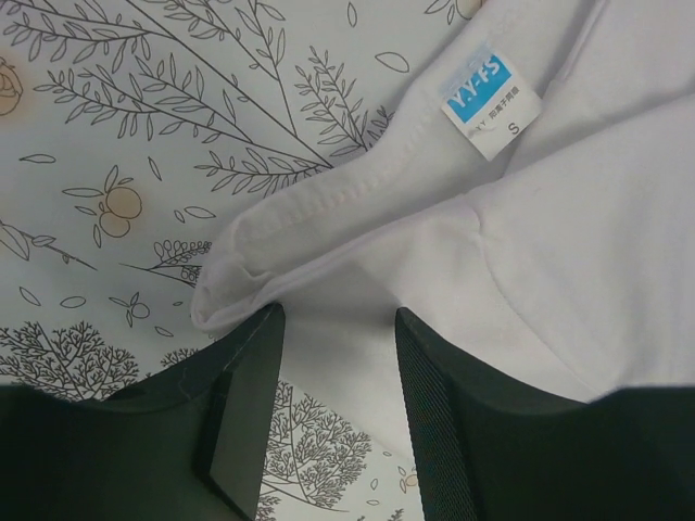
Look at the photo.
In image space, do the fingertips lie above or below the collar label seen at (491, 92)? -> below
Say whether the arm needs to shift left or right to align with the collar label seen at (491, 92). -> right
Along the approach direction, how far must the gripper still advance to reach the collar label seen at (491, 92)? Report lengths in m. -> 0.052 m
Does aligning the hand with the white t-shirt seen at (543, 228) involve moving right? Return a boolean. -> true
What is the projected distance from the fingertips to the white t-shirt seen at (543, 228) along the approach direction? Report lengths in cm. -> 3.1 cm
